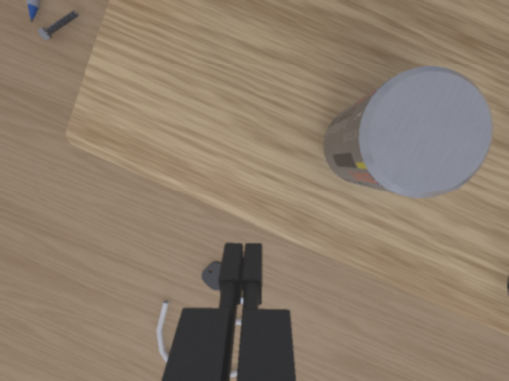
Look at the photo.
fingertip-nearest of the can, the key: The can
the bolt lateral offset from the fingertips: Left 18.9 cm
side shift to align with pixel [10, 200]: Left 25.7 cm
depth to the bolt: 25.7 cm
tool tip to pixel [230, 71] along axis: 18.7 cm
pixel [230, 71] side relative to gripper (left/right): Left
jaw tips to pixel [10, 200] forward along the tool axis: 13.6 cm
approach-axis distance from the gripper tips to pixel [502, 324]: 7.5 cm
